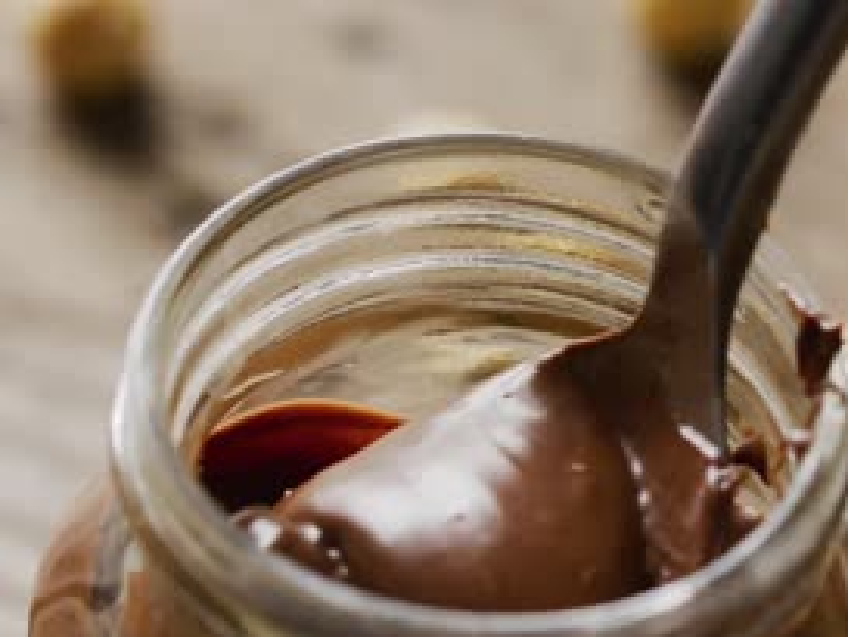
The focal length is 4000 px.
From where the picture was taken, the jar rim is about twenty-six centimetres away.
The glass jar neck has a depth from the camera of thirty centimetres.
